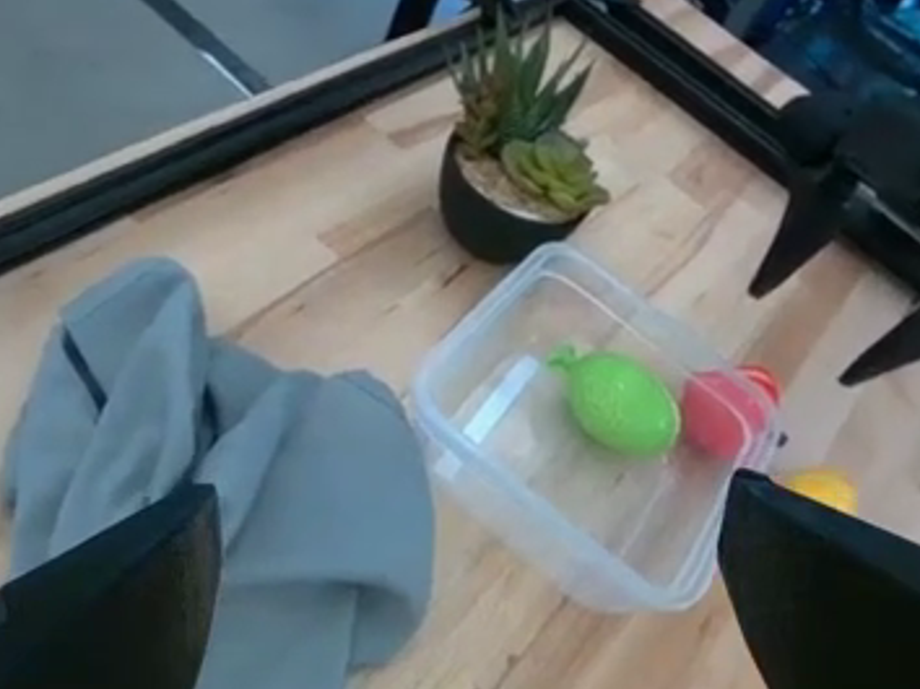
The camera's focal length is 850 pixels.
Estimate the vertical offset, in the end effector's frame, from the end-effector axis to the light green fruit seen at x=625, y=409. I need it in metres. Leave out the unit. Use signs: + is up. -0.126
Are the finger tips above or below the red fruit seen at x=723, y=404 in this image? below
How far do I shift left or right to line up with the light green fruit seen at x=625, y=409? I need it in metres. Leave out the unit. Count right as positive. 0.121
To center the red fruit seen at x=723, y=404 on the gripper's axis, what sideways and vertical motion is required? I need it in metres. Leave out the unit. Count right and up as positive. (0.182, -0.128)
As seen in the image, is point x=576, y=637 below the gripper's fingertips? yes
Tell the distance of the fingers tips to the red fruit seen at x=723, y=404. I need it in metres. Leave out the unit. 0.418
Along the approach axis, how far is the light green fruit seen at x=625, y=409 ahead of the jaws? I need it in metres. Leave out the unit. 0.339
